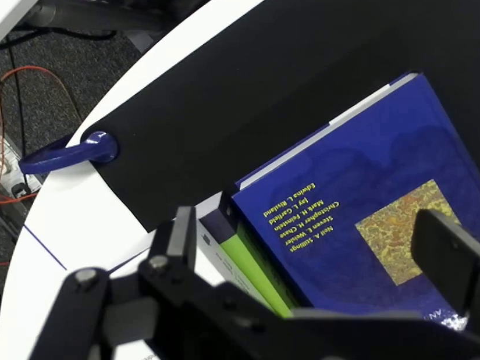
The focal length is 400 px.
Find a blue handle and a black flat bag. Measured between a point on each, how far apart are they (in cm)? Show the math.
Blue handle: pixel (62, 157), depth ≈ 35.3 cm
Black flat bag: pixel (265, 81), depth ≈ 35.1 cm
Offset across the image ≈ 19.2 cm
Depth offset = 35.3 - 35.1 = 0.2 cm
Straight-line distance = √(offset across the image² + depth offset²) = √(19.2² + 0.2²) = 19.2 cm
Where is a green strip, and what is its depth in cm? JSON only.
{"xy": [259, 278], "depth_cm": 36.4}
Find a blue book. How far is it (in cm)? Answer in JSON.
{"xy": [365, 157], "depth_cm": 32.9}
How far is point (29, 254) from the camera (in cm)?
42.8
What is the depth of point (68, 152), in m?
0.36
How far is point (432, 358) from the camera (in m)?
0.08
